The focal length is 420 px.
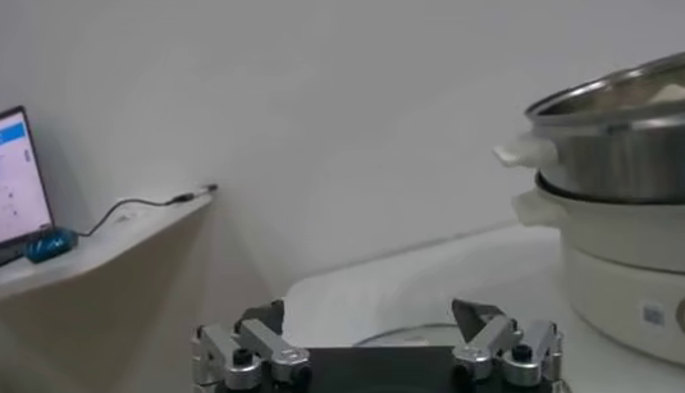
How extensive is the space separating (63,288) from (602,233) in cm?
98.4

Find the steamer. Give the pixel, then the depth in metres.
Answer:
[651,150], 0.285 metres

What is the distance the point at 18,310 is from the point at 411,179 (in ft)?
2.926

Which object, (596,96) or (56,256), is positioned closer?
(596,96)

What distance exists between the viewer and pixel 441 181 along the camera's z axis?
2.404 feet

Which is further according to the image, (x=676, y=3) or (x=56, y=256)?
(x=676, y=3)

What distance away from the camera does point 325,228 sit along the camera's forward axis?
778 millimetres

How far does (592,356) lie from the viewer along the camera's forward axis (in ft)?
1.218

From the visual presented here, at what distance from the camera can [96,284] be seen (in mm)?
869

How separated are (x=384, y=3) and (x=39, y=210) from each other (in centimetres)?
72.4

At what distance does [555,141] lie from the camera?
36.0cm

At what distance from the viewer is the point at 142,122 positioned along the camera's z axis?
0.784m

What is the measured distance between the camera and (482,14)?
0.670m

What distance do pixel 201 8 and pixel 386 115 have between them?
36.4 cm

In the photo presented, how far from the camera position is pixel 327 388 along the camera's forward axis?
0.149 m

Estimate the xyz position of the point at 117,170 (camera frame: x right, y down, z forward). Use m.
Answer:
(-0.433, -0.049, 0.811)

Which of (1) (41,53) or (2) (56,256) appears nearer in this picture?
(2) (56,256)

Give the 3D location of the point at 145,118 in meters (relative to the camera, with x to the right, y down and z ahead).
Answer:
(-0.364, -0.144, 0.782)
